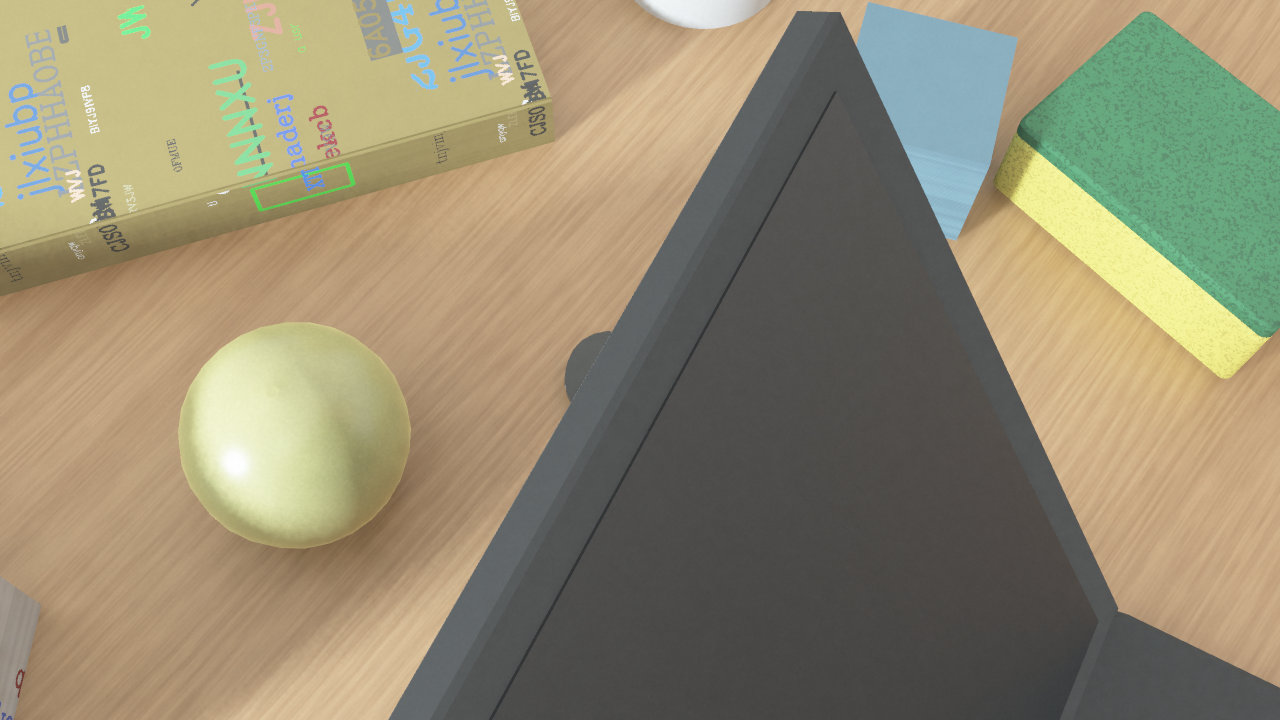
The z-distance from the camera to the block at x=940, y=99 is 40.1 cm.
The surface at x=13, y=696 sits 37.1 cm from the camera.
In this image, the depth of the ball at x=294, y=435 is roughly 34.7 cm.
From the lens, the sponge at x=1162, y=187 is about 40.0 cm away.
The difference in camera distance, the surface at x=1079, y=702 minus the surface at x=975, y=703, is 5.2 cm.
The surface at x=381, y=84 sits 42.3 cm from the camera.
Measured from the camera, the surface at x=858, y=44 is 40.7 cm away.
